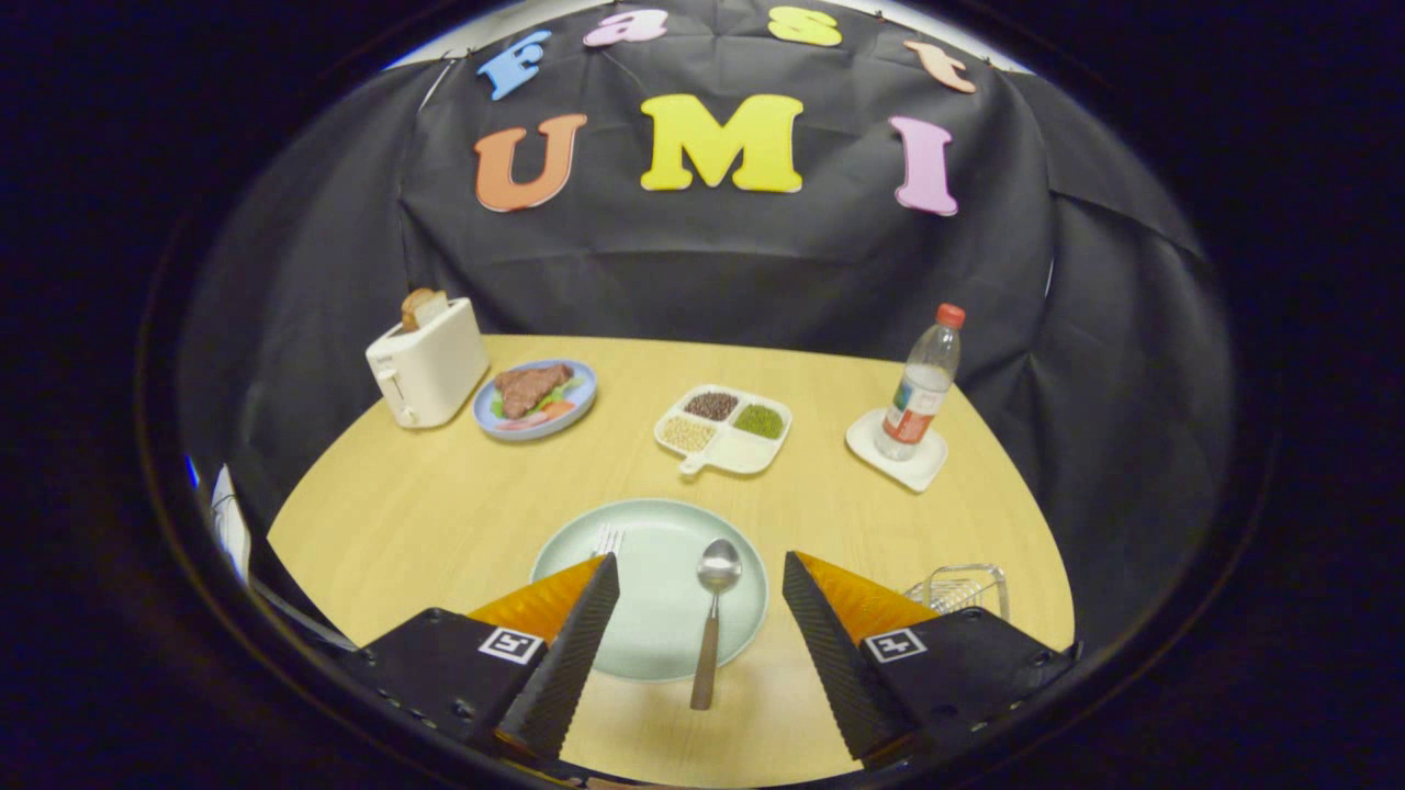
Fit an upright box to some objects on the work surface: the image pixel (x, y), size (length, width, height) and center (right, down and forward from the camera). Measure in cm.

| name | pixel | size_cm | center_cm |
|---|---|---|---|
| white divided dish | [731, 449] | [16.0, 11.4, 1.9] | [2.5, 6.4, 43.8] |

